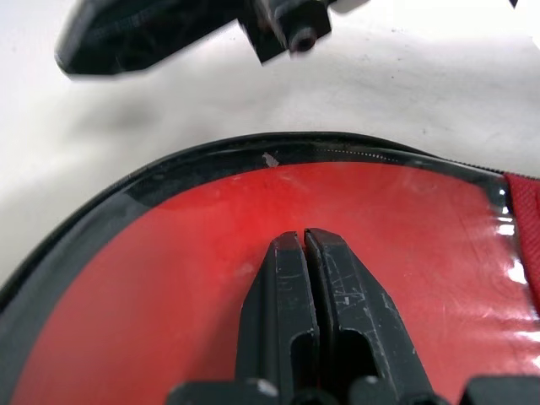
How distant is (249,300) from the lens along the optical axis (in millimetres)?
72

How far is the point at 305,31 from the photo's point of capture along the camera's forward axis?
9.1 centimetres

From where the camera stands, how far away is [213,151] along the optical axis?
12.6 cm

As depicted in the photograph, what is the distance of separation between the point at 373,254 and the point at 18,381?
10.2 cm

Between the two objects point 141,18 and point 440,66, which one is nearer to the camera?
point 141,18

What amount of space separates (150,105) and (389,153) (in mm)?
127

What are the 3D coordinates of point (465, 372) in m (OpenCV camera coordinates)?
(0.053, 0.045, 0.089)

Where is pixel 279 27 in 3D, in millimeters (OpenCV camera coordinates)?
(3, -49, 90)

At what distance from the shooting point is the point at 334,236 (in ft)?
0.308

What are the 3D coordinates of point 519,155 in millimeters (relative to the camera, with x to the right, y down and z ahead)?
(119, -24, 155)

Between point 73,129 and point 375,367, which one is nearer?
point 375,367

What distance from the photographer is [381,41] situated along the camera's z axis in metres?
0.218

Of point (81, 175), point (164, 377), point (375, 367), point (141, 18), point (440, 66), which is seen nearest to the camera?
point (375, 367)

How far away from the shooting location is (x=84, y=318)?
0.296ft

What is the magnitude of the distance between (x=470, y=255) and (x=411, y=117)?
8.8 cm

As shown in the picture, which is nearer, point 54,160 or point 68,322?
point 68,322

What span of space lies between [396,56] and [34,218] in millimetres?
215

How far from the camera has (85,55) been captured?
0.112 metres

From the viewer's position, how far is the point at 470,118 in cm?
17.1

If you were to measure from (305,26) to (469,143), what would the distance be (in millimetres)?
114

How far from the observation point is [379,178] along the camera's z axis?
12.6 cm

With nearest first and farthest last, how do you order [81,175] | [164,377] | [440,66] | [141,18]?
[164,377] → [141,18] → [81,175] → [440,66]
